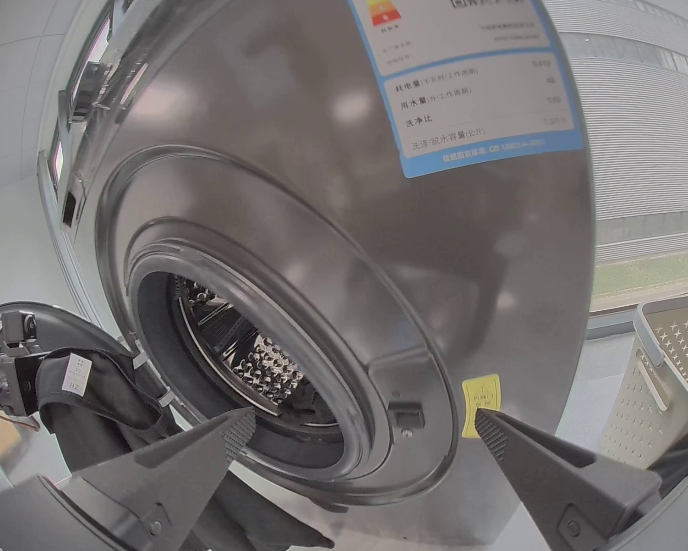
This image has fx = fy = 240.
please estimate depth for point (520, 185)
It's 6.7 cm away.
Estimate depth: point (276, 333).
It's about 14.3 cm away.
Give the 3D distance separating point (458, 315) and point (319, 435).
approx 31.1 cm
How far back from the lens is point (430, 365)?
I'd estimate 11.2 cm.
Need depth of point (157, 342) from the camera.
Its depth is about 27.4 cm.
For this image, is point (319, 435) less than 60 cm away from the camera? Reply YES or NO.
YES
